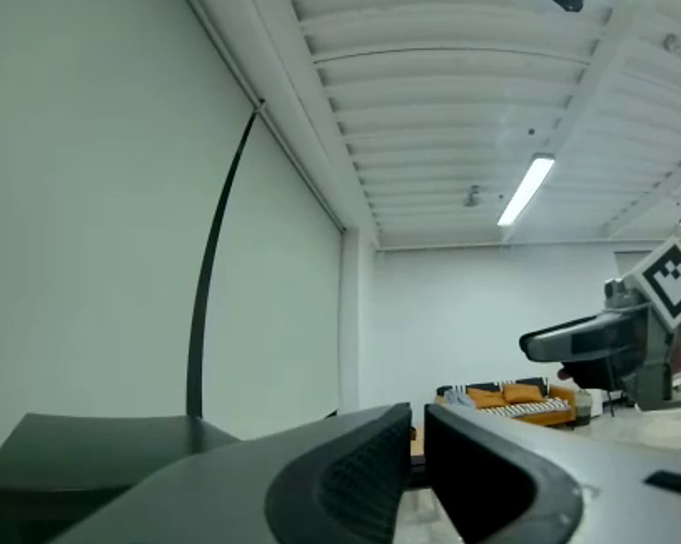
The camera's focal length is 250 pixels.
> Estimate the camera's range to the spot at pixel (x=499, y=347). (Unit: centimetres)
That's 306.3 centimetres.
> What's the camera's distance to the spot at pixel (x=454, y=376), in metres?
It's about 3.153 metres away.
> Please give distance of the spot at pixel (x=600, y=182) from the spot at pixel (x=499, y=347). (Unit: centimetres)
roughly 267.8 centimetres
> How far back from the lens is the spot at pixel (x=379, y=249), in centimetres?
I'd say 394.0 centimetres.
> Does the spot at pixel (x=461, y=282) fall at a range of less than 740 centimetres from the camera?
Yes
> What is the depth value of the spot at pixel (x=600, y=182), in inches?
75.0 inches.
